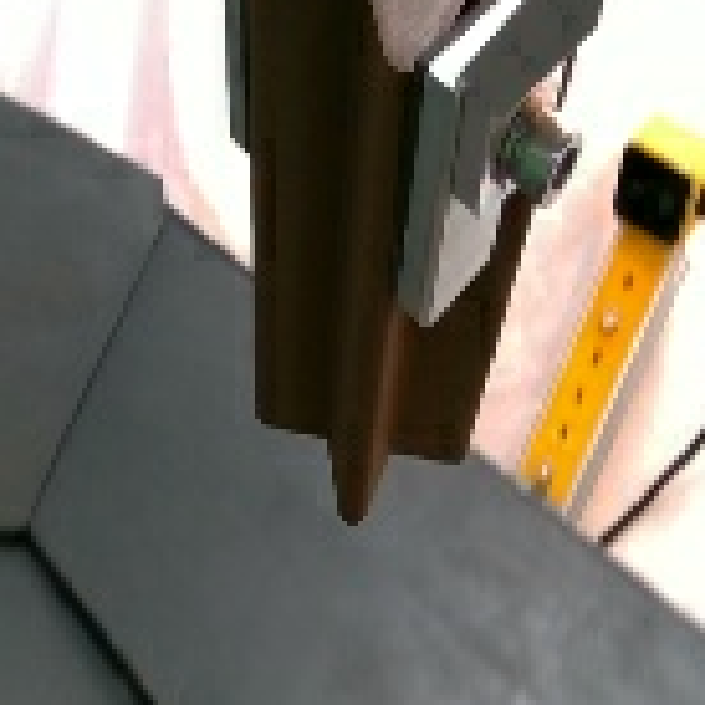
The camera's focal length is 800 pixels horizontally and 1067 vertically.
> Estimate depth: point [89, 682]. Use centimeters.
38.6 centimetres
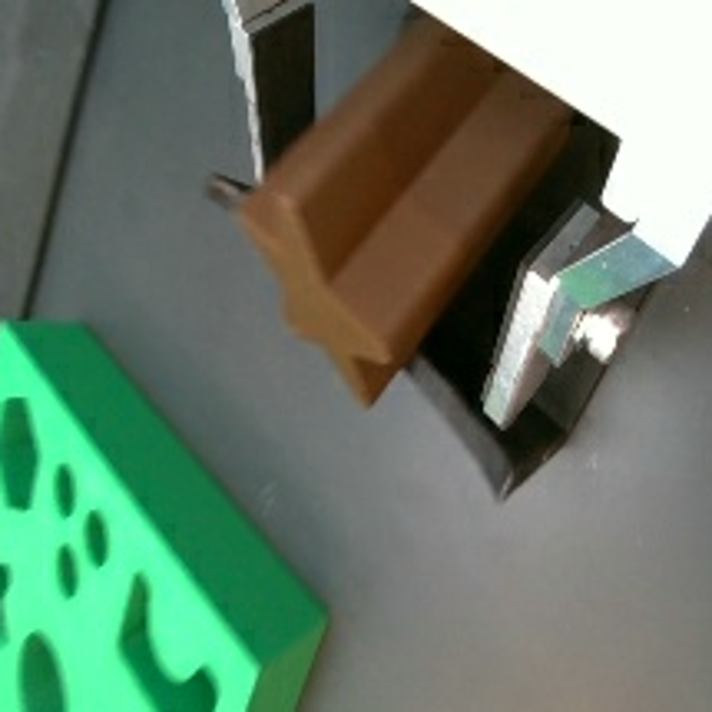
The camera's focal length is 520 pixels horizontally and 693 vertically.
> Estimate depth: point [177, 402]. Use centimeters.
29.3 centimetres
